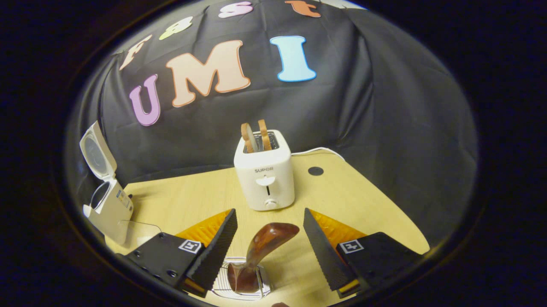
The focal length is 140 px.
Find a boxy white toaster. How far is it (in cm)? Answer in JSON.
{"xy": [263, 165], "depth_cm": 25.6}
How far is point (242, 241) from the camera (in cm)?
24.9
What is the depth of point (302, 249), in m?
0.217
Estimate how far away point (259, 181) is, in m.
0.262
